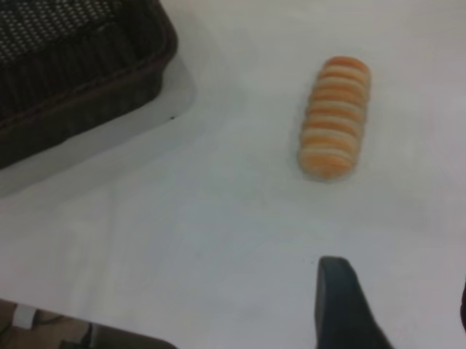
the bread span across (cm): 6.4
